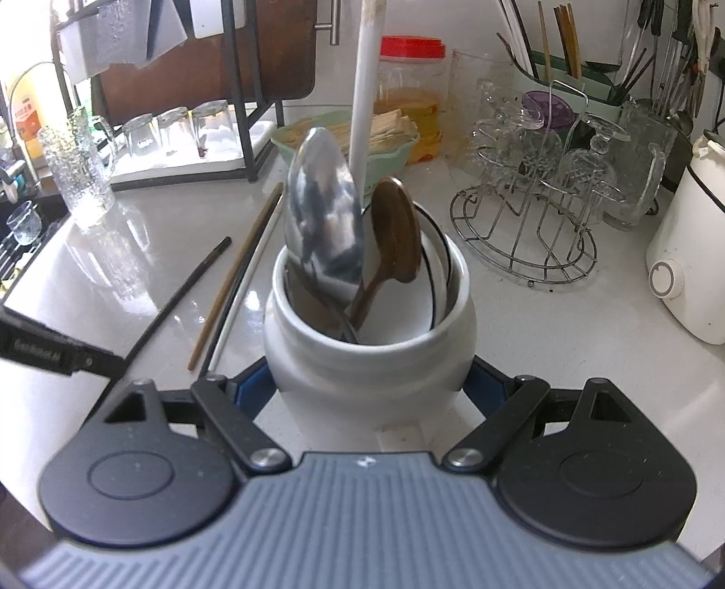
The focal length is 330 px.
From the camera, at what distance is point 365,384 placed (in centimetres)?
8.0

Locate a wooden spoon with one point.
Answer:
(394, 236)

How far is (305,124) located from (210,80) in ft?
0.560

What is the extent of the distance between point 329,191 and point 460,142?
395 millimetres

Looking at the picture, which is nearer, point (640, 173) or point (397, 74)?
point (640, 173)

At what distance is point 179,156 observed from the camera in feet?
1.372

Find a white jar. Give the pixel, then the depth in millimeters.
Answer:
(367, 357), 78 millimeters

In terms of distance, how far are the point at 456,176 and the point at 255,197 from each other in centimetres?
25.3

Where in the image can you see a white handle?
(364, 91)

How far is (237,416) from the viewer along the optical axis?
0.225ft

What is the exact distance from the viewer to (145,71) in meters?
0.350

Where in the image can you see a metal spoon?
[324,226]

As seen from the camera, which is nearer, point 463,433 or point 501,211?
point 463,433

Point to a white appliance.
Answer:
[688, 253]

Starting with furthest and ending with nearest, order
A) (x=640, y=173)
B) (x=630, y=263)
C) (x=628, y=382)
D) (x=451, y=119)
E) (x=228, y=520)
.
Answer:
(x=451, y=119)
(x=630, y=263)
(x=640, y=173)
(x=628, y=382)
(x=228, y=520)

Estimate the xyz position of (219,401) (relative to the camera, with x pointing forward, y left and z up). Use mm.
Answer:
(73, 36, -30)

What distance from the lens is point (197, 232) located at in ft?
1.075

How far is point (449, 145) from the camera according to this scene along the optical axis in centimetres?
42.8

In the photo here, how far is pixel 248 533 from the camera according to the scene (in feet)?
0.121

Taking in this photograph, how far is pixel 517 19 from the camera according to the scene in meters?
0.272

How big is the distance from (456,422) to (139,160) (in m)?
0.552

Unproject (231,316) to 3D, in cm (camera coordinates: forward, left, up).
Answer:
(25.1, 10.7, -3.0)
